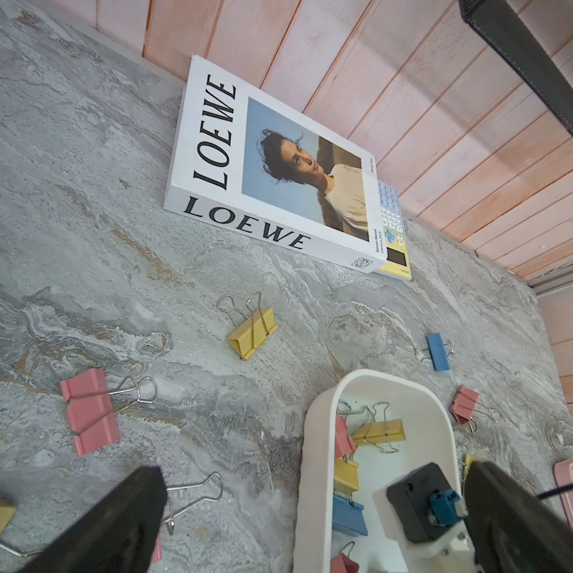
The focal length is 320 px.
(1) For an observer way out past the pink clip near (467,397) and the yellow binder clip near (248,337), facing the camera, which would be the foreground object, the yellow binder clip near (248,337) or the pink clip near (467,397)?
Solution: the pink clip
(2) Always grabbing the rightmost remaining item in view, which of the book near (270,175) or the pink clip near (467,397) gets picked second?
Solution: the book
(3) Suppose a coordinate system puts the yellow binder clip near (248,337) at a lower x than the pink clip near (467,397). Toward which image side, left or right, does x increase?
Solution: right
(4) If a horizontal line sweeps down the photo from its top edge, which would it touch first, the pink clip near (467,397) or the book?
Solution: the book
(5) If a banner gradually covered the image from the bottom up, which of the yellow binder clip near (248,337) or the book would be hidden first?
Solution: the yellow binder clip
